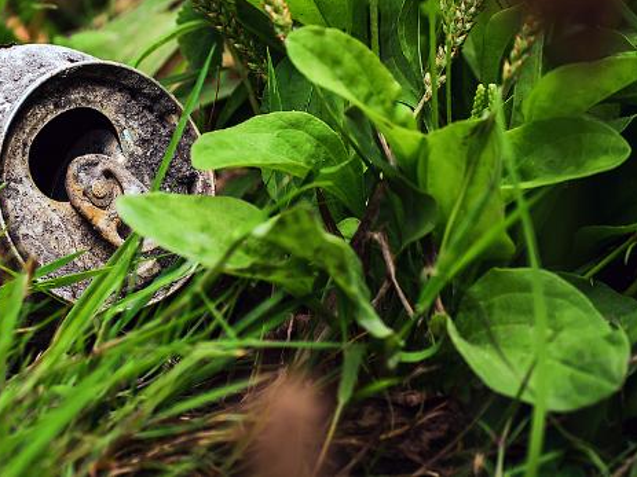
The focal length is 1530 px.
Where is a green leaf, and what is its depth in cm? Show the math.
Pixel: (517, 341)
Opposite edges: (461, 305), (622, 378)
Apparent span = sqrt((622 - 461)^2 + (378 - 305)^2) = 177 px
True span: about 3.6 cm
Distance from the camera = focal length * true span / apparent span = 1530 * 3.6 / 177 = 31.1 cm
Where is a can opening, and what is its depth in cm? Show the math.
Pixel: (68, 147)
Opposite edges: (32, 180), (102, 114)
Apparent span = sqrt((102 - 32)^2 + (180 - 114)^2) = 96 px
True span: about 2.5 cm
Distance from the camera = focal length * true span / apparent span = 1530 * 2.5 / 96 = 39.8 cm
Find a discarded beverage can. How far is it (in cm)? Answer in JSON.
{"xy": [19, 149], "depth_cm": 36.9}
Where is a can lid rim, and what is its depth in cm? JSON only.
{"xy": [17, 113], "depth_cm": 36.5}
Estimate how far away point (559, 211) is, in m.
0.348
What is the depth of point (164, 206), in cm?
32.8
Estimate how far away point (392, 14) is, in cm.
38.4
